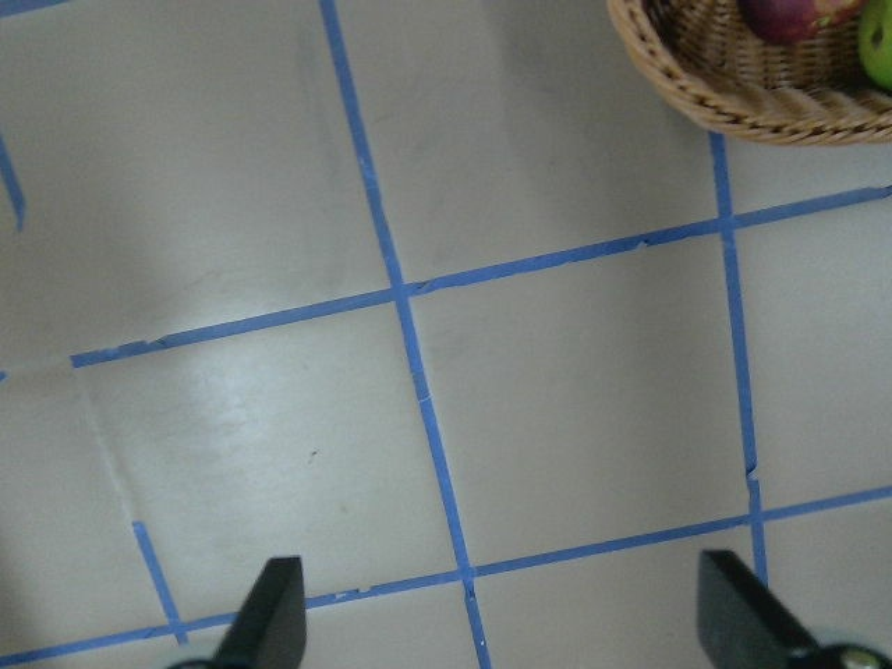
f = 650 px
Estimate the sideways and vertical offset of the red apple from the gripper's line of sight. A rough figure will do.
Answer:
20 centimeters to the right, 23 centimeters up.
Robot self-check: advance 20 centimeters in gripper direction; still short of the red apple? Return a boolean.
Answer:
True
